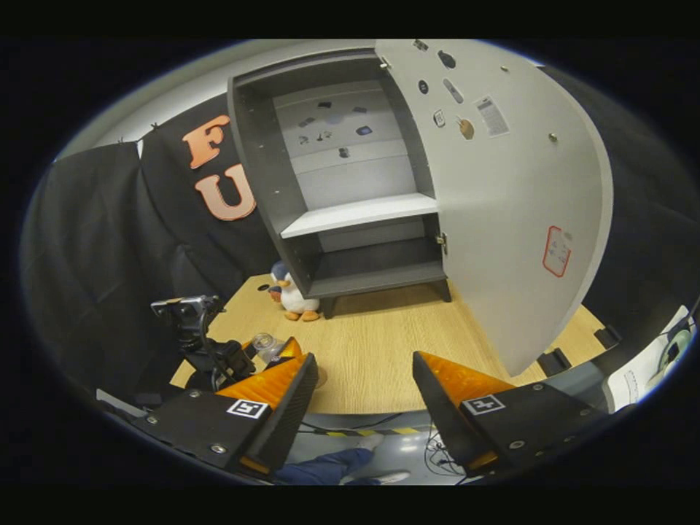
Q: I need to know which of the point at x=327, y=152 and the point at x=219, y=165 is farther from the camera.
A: The point at x=219, y=165.
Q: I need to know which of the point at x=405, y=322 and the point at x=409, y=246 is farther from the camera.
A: The point at x=409, y=246.
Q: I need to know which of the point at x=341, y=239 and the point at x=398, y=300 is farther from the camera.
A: The point at x=341, y=239.
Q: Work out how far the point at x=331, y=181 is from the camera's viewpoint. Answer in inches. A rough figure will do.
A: 33 inches.
